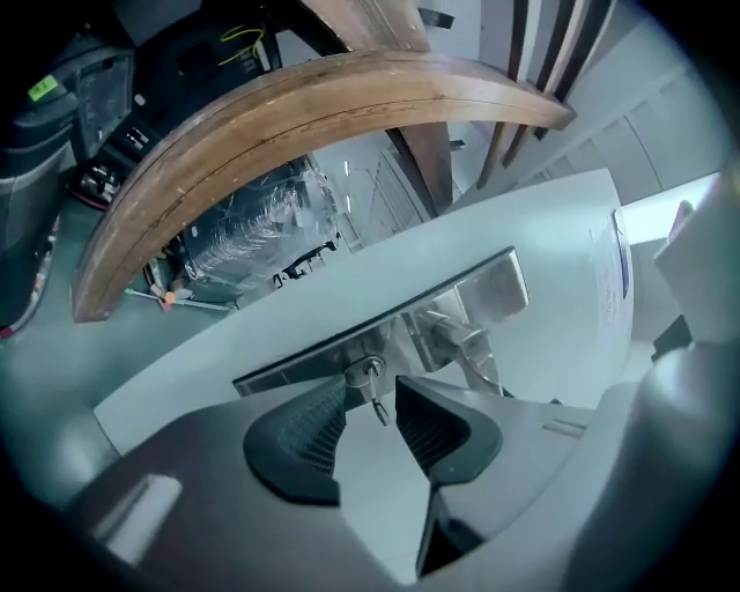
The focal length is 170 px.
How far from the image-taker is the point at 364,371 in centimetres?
13.8

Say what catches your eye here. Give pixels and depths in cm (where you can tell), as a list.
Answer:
- curved wooden beam (289, 123)
- lock cylinder (360, 370): 13.7 cm
- small metal key (372, 392)

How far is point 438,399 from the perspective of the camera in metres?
0.074

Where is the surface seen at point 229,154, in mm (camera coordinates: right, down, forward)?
(-260, -259, 218)

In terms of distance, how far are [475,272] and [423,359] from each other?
0.094 m

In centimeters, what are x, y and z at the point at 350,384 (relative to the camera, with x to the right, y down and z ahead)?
(-1.6, 7.7, 13.7)

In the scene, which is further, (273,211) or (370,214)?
(370,214)

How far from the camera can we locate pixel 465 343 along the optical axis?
0.106 meters

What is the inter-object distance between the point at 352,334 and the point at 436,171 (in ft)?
3.929

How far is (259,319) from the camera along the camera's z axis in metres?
0.135

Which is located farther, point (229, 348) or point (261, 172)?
point (261, 172)

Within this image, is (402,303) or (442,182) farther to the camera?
(442,182)

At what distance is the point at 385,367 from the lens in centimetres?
14.0

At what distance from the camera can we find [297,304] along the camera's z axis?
13.8cm

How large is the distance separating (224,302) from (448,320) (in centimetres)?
147.5

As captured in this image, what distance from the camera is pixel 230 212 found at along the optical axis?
604 millimetres

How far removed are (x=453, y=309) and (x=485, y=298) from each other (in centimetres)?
3.8

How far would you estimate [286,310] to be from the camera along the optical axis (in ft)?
0.449
